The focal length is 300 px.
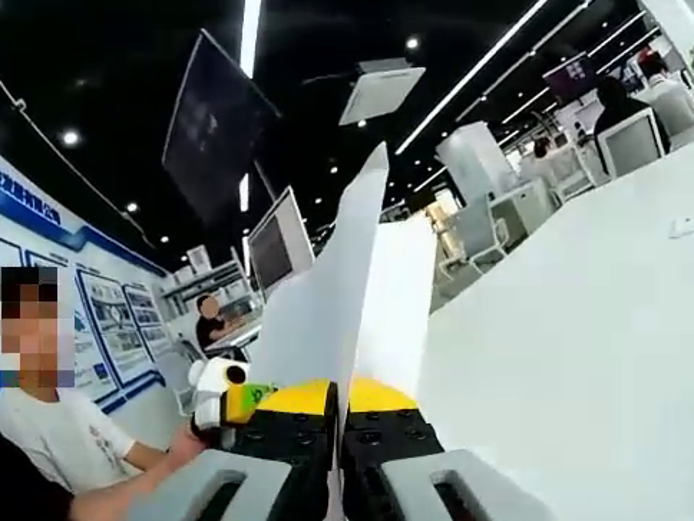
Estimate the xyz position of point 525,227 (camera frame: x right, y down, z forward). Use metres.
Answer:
(2.090, -0.357, 3.076)

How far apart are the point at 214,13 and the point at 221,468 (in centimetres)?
252.5

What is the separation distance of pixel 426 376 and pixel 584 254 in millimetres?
324

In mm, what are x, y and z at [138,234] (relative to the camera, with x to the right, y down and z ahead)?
(-3311, -368, 3966)

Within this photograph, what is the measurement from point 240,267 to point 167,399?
263.4 cm

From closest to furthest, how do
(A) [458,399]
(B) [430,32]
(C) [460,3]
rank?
(A) [458,399]
(C) [460,3]
(B) [430,32]

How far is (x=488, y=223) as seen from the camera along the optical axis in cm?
215.3

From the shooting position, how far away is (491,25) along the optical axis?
272.5 cm

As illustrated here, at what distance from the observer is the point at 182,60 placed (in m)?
1.775

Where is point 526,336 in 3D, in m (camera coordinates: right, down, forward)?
(0.204, 0.088, 0.291)

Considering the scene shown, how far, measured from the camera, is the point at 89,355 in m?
1.528

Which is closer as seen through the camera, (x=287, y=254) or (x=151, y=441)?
(x=287, y=254)

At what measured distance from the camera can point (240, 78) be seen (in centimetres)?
56.2

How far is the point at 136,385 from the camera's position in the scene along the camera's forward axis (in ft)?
6.791

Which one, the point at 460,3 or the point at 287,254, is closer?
the point at 287,254

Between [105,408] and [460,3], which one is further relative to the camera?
[460,3]

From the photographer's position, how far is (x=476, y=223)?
2302mm

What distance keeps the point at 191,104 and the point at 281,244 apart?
1.600ft

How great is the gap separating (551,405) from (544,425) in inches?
0.83

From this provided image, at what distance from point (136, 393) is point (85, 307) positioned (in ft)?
2.848

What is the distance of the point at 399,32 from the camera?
254.1 cm

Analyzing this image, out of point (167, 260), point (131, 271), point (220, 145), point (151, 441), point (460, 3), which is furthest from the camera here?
point (167, 260)

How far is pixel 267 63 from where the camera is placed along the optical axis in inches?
91.45
